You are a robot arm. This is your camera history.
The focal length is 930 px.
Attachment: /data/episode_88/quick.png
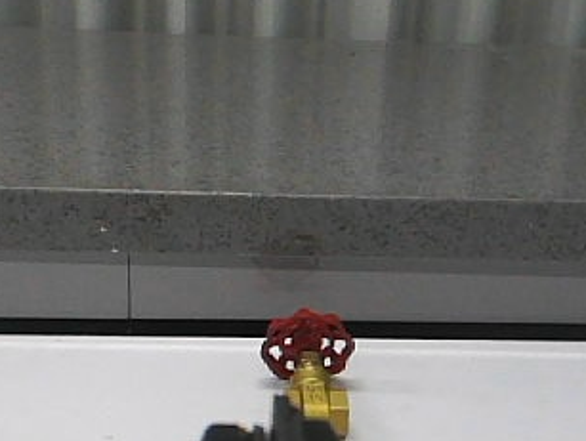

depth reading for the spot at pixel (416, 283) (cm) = 59.1
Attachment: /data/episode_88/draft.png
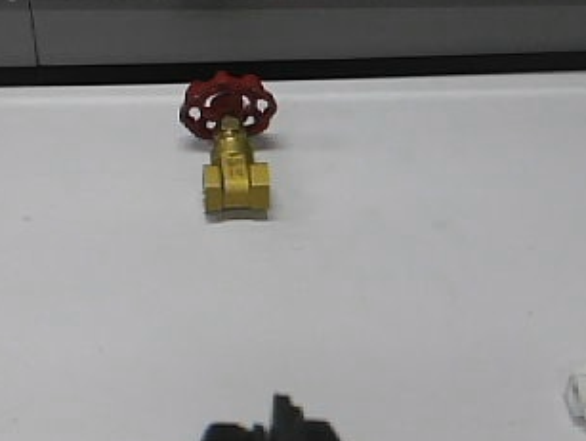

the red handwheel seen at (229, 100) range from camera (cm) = 50.3
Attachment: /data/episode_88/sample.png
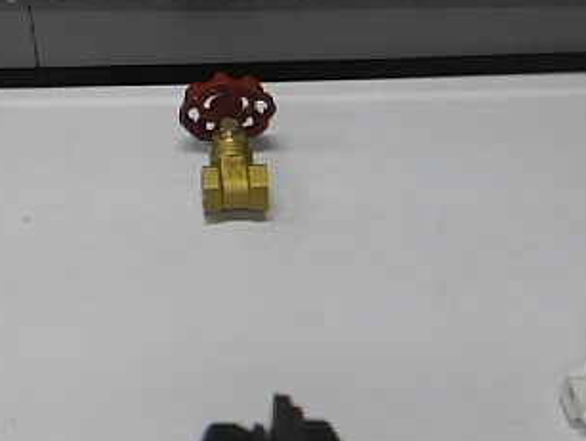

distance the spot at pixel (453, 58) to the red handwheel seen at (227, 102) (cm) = 16.4
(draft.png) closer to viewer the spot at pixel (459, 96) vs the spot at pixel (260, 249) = spot at pixel (260, 249)
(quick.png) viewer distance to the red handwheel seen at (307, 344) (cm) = 52.4
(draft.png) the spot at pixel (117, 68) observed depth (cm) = 56.7
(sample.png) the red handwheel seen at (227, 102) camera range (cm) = 50.3
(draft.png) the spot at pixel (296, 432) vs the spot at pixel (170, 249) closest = spot at pixel (296, 432)
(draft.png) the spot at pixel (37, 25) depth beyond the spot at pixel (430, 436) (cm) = 14.7
